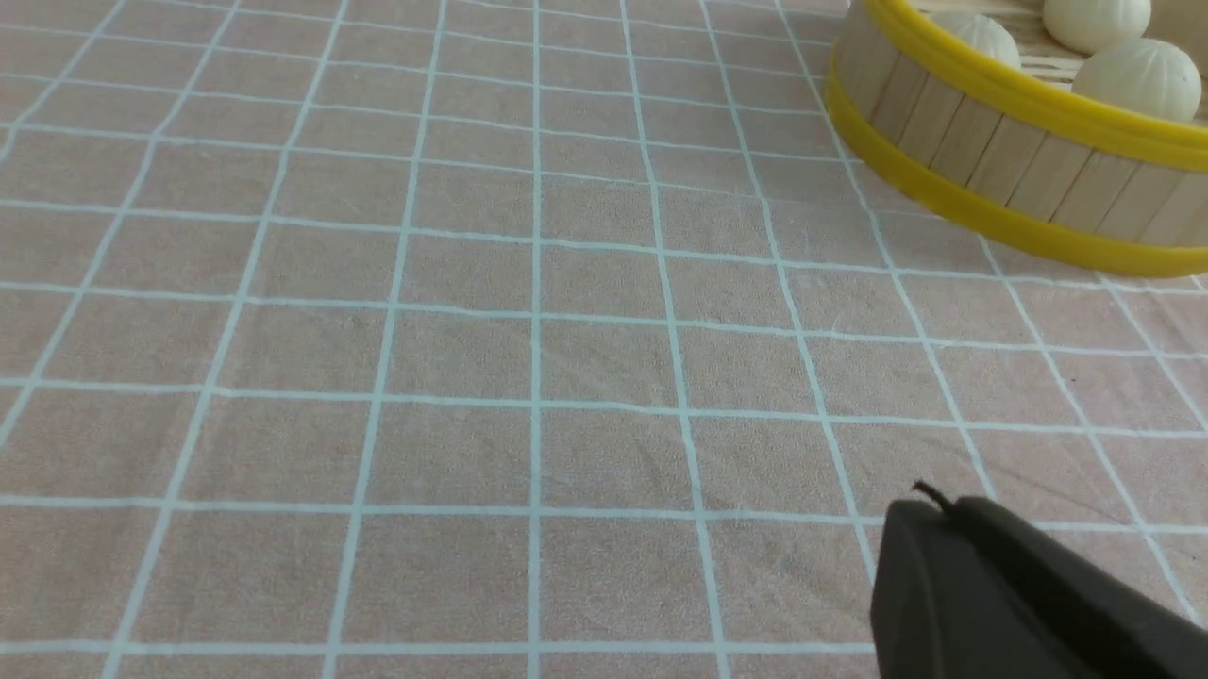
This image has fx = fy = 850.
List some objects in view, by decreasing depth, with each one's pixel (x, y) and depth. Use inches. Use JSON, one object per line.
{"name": "white round object", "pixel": [1151, 77], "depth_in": 14.4}
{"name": "white round object", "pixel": [983, 34], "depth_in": 14.4}
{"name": "yellow-rimmed round basket", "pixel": [1022, 161], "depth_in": 13.6}

